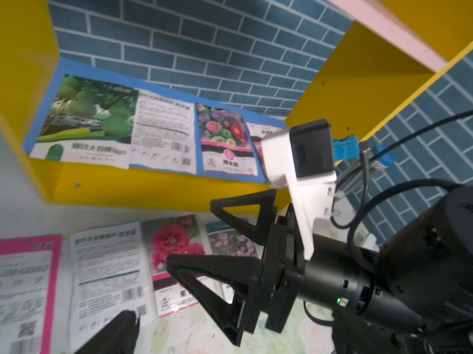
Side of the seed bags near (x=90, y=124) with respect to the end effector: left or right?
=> Left
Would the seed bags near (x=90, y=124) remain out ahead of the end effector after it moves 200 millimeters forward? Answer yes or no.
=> Yes
